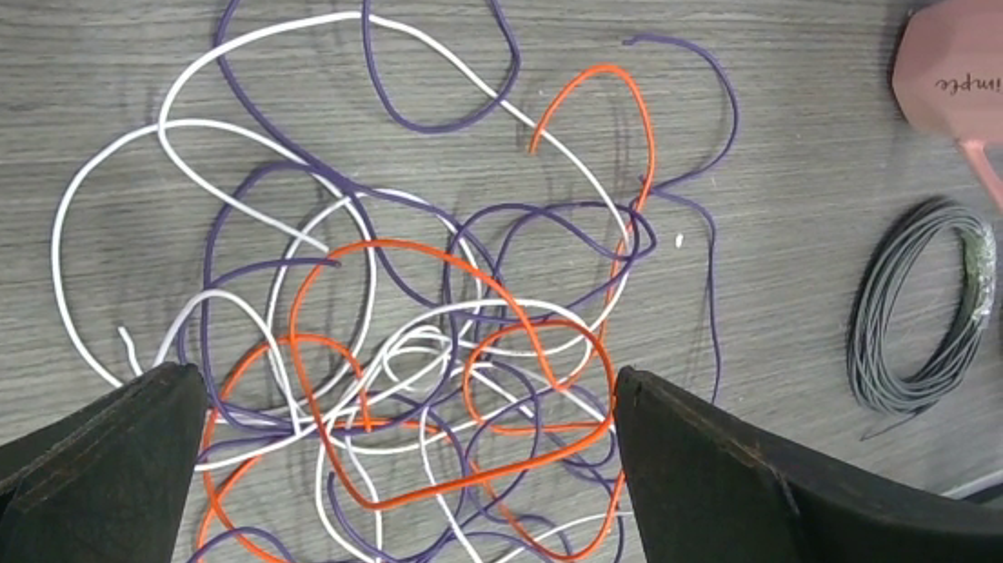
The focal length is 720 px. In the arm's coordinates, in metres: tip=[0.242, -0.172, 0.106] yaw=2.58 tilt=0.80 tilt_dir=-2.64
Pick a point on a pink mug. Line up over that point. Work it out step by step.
Pink mug: pixel (949, 64)
Where the gripper would land: (282, 300)
Gap right in the picture: about 0.293 m
Gap up in the picture: about 0.084 m
Picture right, in the arm's axes = (cos(yaw), sin(yaw)) = (cos(2.58), sin(2.58)) = (-0.846, 0.533)
Picture up, in the arm's axes = (-sin(yaw), cos(yaw)) = (-0.533, -0.846)
Move = gap right * picture right + gap up * picture up = 0.293 * (-0.846, 0.533) + 0.084 * (-0.533, -0.846) = (-0.293, 0.085) m
Target = tip + move = (0.242, -0.172) + (-0.293, 0.085) = (-0.051, -0.087) m
Distance to move = sqrt((-0.293)^2 + 0.085^2) = 0.305 m
Lined up already (within 0.02 m)? 0.305 >= 0.02, so no
